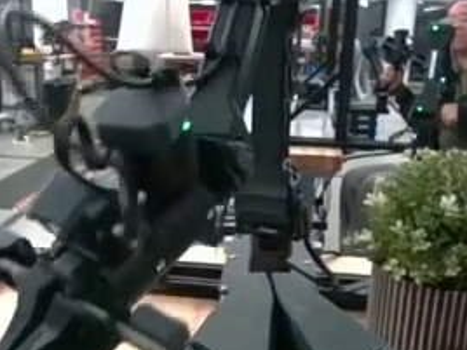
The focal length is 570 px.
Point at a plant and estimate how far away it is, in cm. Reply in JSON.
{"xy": [452, 235], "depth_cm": 51.0}
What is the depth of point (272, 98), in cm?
64.0
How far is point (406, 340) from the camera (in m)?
0.54
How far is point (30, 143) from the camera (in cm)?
529.3
